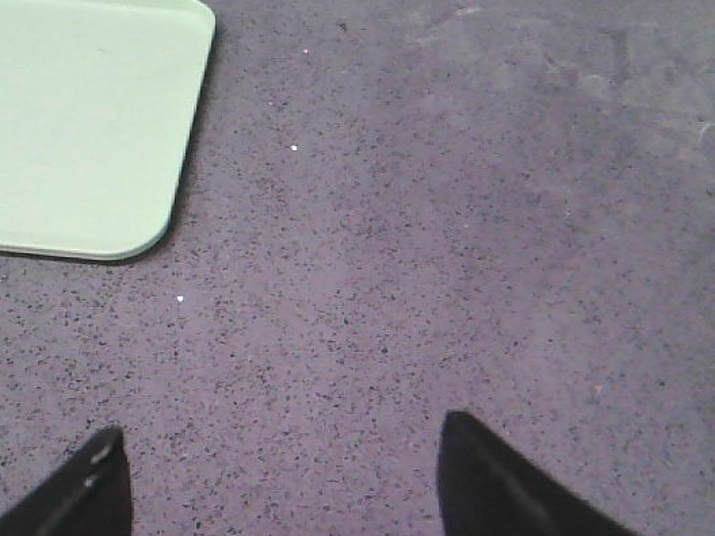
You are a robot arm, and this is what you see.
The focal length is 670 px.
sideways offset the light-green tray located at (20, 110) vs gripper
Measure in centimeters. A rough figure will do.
Left 18 centimeters.
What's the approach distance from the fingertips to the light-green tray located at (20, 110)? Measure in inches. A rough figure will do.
15 inches.
